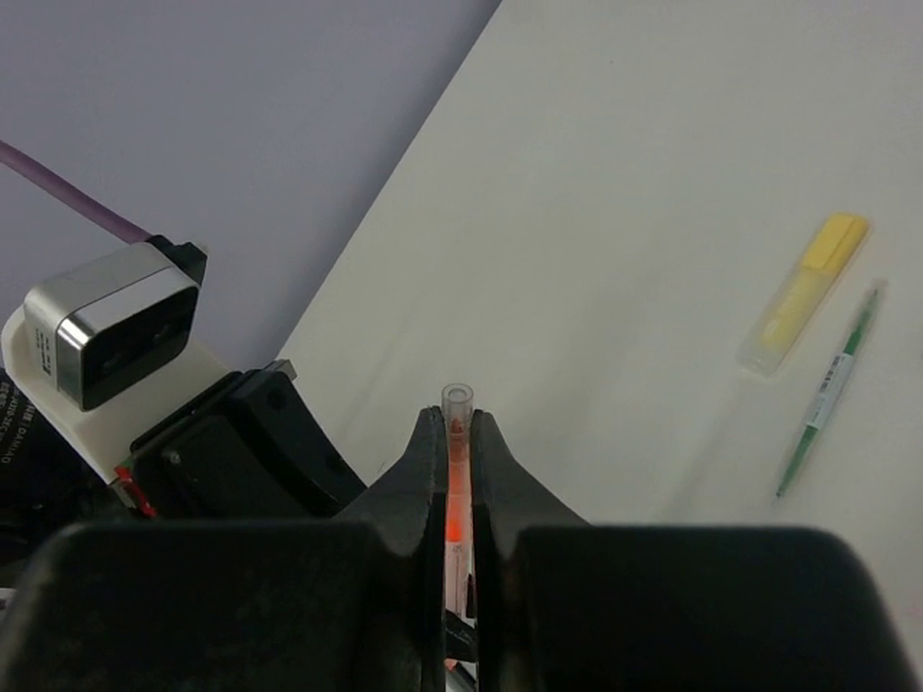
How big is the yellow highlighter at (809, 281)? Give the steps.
Real span ≈ 11.5 cm
Edges: (751, 368), (854, 215)
Span in pixels = sqrt((854 - 751)^2 + (368 - 215)^2) = 184 px
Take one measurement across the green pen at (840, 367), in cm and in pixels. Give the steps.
Real span ≈ 14.5 cm
Edges: (780, 496), (882, 281)
Span in pixels = sqrt((882 - 780)^2 + (496 - 281)^2) = 238 px
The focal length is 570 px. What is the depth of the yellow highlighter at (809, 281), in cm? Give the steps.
Distance from the camera = focal length * real span / span in pixels = 570 * 11.5 / 184 = 35.6 cm
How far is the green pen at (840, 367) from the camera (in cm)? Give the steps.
Distance from the camera = focal length * real span / span in pixels = 570 * 14.5 / 238 = 34.7 cm
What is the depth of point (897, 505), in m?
0.288
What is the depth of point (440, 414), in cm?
14.2
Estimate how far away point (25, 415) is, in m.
0.212
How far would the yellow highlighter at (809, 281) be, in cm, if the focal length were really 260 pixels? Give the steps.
Distance from the camera = focal length * real span / span in pixels = 260 * 11.5 / 184 = 16.2 cm
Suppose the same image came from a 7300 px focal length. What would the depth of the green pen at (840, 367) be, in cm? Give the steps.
Distance from the camera = focal length * real span / span in pixels = 7300 * 14.5 / 238 = 444.7 cm
